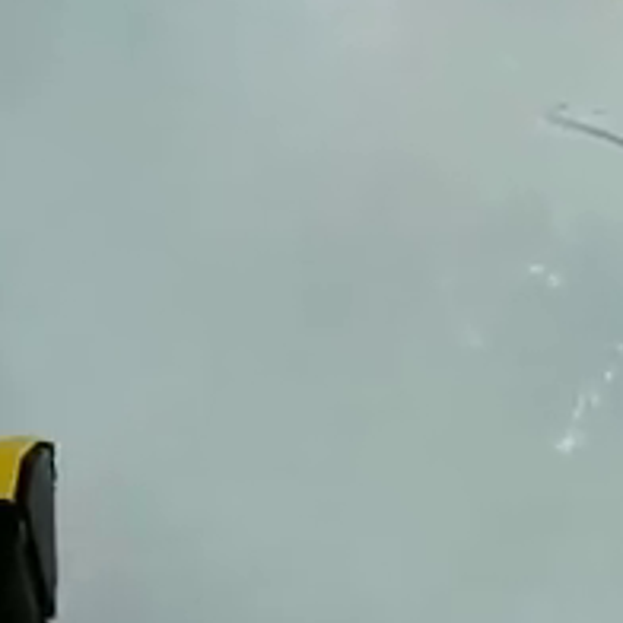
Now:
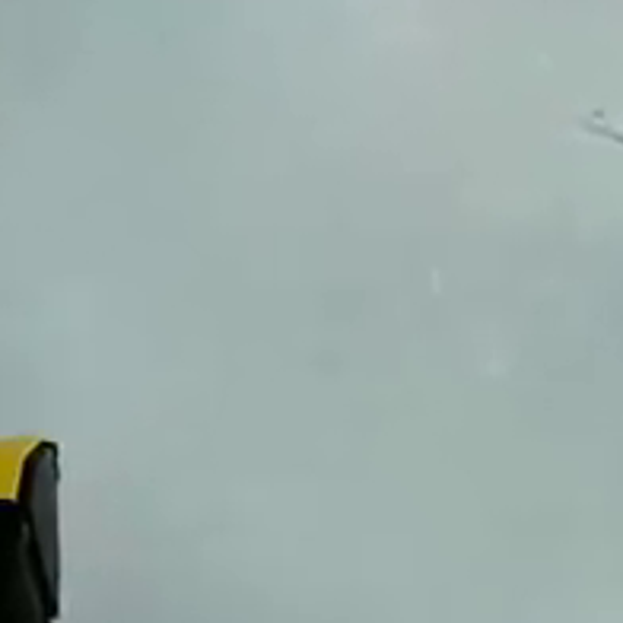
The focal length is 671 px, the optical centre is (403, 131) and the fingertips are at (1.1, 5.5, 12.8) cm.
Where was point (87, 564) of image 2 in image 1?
[86, 565]
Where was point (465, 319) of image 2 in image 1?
[442, 305]
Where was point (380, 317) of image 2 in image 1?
[359, 303]
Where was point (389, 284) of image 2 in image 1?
[367, 272]
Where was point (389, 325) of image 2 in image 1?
[369, 311]
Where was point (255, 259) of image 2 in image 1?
[238, 246]
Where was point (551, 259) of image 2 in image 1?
[522, 245]
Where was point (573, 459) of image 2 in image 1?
[551, 440]
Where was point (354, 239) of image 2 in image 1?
[332, 228]
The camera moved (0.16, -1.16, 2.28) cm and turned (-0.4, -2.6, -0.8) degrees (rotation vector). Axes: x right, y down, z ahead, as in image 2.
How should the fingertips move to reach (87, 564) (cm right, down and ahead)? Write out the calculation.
Same point in image 1: (86, 565)
Lens distortion: too large to triangulate
Estimated depth ≈ 17.7 cm
Right of the camera ≈ -10.9 cm
Down from the camera ≈ 14.9 cm
From the fingertips = (right, down, depth) - fingertips = (-10.9, 14.9, 17.7) - (1.1, 5.5, 12.8) = (-12.0, 9.4, 4.9) cm
Between the fingers? no
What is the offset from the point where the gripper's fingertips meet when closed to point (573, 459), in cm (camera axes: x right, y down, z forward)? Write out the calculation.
Same point in image 1: (551, 440)
Lens distortion: too large to triangulate
Estimated depth ≈ 24.8 cm
Right of the camera ≈ 7.0 cm
Down from the camera ≈ 13.6 cm
From the fingertips = (right, down, depth) - fingertips = (7.0, 13.6, 24.8) - (1.1, 5.5, 12.8) = (5.9, 8.1, 12.0) cm
Between the fingers? no
